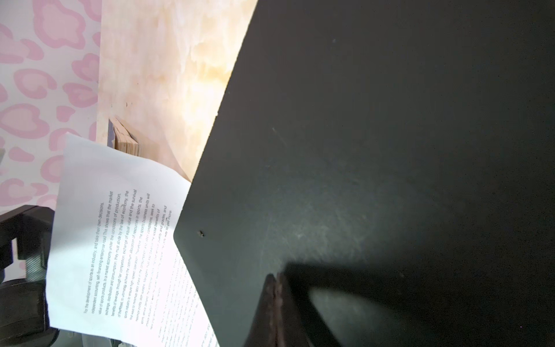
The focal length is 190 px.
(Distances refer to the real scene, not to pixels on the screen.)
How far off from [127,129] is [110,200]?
0.164 meters

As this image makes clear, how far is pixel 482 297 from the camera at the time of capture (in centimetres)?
5.2

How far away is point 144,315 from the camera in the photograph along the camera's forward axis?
198 millimetres

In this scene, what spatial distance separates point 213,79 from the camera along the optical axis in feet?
0.447

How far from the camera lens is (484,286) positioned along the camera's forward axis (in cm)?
5.2

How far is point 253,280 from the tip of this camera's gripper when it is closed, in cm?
2.1

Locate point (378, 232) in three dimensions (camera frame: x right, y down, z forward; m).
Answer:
(0.036, 0.019, 0.068)

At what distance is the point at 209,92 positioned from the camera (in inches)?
5.50

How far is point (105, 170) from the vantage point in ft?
0.504

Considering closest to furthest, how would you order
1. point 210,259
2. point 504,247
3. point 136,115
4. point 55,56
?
1. point 504,247
2. point 210,259
3. point 136,115
4. point 55,56

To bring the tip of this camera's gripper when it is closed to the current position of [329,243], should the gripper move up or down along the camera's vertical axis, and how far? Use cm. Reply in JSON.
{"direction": "up", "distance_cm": 2.4}

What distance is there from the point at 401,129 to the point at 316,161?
0.032 metres

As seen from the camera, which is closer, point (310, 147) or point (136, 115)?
point (310, 147)

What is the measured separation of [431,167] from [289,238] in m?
0.062

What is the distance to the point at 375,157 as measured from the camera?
0.069 meters

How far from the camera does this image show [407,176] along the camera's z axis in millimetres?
62

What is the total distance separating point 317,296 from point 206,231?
0.304ft

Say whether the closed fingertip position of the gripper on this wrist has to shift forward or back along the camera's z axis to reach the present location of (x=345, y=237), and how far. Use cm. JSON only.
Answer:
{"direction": "back", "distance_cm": 1.8}

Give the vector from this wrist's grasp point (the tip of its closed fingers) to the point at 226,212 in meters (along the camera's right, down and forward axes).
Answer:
(-0.031, -0.027, 0.033)

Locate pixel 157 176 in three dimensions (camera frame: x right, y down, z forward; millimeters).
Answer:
(-102, 2, 168)

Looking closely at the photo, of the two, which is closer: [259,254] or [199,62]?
[259,254]

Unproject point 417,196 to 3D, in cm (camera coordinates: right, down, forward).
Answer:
(4.5, 0.7, 6.1)

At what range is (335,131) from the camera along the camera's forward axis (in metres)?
0.078

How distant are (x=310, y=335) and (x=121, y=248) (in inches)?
7.01

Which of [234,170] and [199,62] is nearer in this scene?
[234,170]

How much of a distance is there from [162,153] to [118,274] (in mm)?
114

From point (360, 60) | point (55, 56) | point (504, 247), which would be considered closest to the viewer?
point (504, 247)
